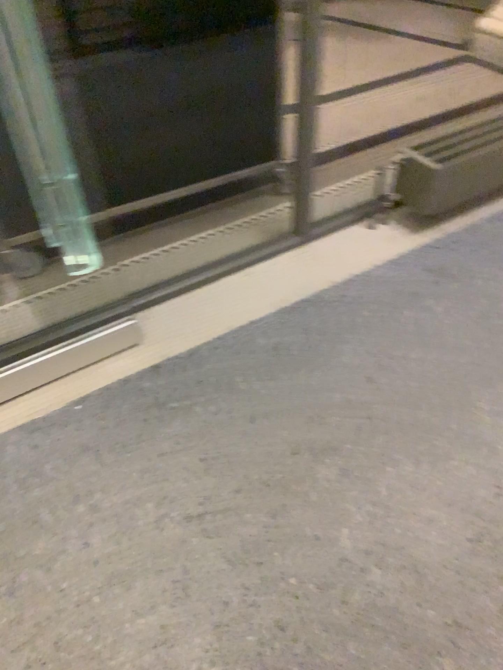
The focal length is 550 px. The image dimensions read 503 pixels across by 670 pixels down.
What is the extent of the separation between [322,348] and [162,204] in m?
1.08

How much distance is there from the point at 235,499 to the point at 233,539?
0.10m

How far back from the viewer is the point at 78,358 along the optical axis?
5.78 ft

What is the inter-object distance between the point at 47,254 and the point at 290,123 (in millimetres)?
1138

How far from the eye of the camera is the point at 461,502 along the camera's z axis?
142 centimetres

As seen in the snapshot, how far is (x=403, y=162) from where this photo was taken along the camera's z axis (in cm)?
255

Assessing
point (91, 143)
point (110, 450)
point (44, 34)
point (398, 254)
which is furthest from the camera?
point (398, 254)

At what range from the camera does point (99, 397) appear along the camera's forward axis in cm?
170

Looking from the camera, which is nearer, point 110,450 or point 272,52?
point 110,450

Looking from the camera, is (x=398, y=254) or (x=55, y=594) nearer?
(x=55, y=594)

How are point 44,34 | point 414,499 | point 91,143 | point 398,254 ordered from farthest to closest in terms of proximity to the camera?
point 398,254, point 91,143, point 44,34, point 414,499

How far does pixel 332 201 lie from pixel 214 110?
2.24ft

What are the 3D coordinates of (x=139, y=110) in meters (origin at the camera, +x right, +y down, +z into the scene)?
(-0.40, -0.78, 1.97)

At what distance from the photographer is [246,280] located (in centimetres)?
210

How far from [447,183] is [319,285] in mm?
644

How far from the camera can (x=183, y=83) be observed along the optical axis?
1.97 meters

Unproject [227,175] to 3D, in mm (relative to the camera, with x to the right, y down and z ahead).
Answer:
(-93, -635, 2305)

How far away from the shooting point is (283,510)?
143cm

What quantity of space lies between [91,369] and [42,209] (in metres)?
0.70

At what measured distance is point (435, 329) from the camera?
1.87 m

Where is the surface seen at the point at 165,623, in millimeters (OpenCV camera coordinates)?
(-191, 662, 1242)

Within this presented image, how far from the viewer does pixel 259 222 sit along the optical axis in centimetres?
240

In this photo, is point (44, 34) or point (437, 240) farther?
point (437, 240)
